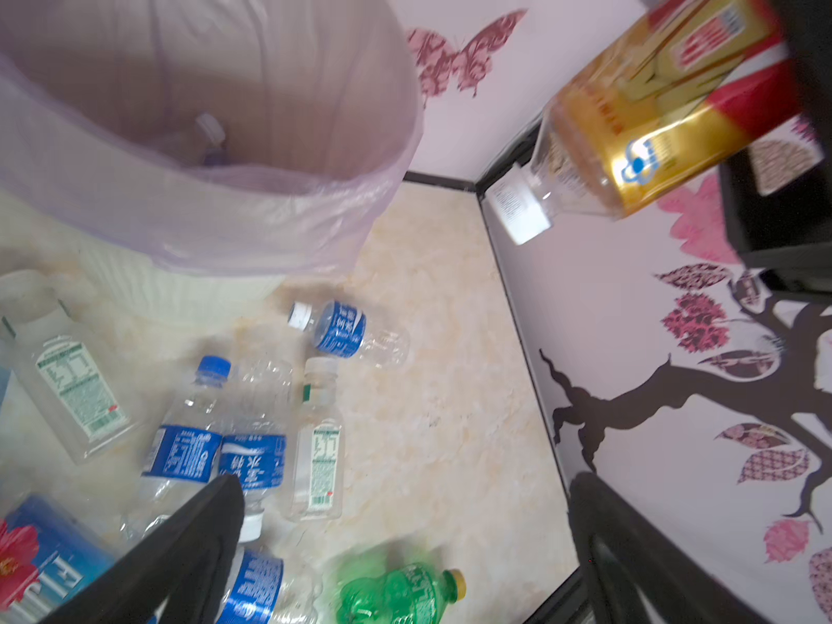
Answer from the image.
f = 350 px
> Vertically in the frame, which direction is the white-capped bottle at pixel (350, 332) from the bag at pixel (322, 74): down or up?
down
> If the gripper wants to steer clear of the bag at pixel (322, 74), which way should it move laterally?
right
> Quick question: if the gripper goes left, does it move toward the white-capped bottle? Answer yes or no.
yes
